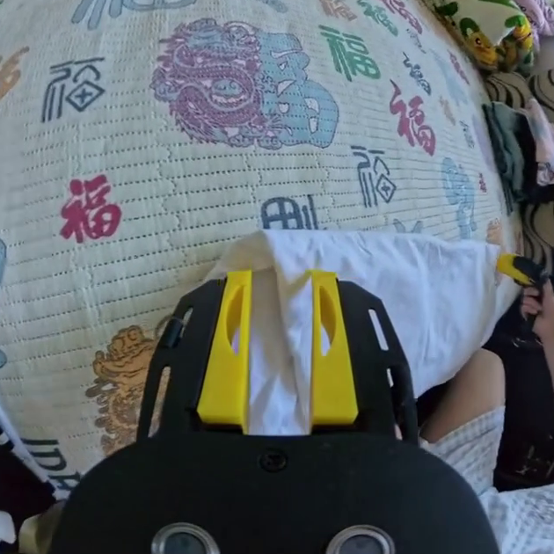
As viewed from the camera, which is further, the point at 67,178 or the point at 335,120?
the point at 335,120

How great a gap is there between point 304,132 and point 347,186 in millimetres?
73

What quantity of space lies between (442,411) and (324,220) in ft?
1.65

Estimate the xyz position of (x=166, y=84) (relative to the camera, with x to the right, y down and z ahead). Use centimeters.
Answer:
(-9.7, -16.4, 16.0)

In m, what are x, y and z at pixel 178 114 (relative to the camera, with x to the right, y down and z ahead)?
(-0.083, -0.134, 0.169)

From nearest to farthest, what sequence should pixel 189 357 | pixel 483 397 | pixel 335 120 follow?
pixel 189 357 → pixel 335 120 → pixel 483 397

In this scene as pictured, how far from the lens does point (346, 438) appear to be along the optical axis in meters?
0.05

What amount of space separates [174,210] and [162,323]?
86 mm

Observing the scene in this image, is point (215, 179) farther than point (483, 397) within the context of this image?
No

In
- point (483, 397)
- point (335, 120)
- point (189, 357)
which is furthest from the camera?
point (483, 397)

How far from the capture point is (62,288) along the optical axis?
0.457ft

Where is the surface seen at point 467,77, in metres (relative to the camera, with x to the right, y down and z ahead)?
(0.641, -0.660, 0.497)

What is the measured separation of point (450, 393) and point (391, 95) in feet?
1.95

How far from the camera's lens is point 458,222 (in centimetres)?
36.1

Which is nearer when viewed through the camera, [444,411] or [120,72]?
[120,72]

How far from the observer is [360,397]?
0.07 m

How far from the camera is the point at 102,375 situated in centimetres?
15.3

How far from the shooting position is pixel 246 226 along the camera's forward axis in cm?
20.0

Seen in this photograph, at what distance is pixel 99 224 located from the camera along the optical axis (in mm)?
151

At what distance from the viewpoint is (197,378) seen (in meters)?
0.07

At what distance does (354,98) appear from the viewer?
0.817 feet

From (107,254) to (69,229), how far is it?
3.6cm

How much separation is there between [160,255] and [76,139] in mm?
119
